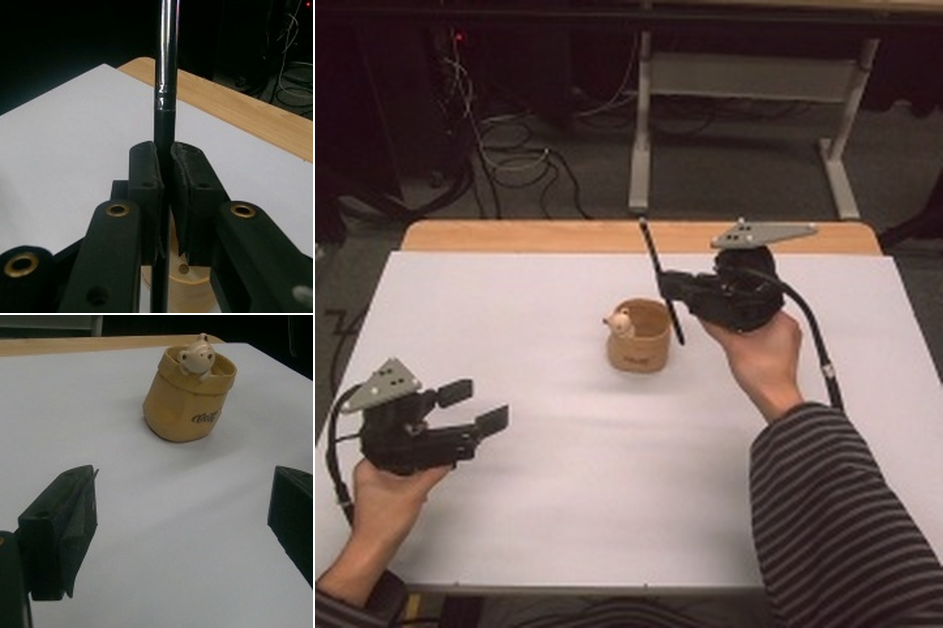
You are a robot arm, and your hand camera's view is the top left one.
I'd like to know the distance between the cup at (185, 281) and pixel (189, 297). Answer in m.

0.020

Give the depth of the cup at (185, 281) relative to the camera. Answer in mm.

173

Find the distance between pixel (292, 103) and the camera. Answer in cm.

155.7

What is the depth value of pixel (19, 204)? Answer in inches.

12.8

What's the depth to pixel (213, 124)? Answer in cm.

39.6

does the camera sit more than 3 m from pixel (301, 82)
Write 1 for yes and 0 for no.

0

